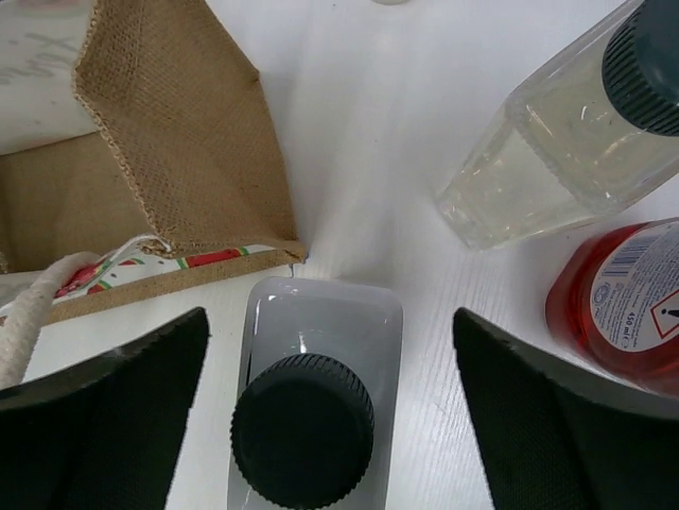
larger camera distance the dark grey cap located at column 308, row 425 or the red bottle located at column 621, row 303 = The red bottle.
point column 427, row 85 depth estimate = 27.8 cm.
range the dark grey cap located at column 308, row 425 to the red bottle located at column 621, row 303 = 17.0 cm.
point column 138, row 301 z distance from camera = 29.2 cm.
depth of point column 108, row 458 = 8.5 cm.
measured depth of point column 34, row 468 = 6.4 cm.
